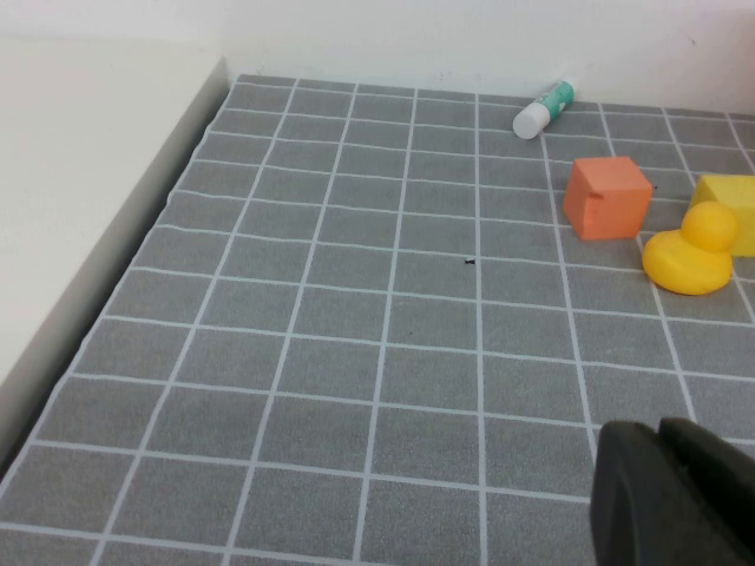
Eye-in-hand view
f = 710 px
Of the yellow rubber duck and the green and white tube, the green and white tube is less tall.
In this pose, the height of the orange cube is 4 cm.
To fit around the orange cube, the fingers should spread 5 cm.
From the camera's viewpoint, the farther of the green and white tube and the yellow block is the green and white tube.
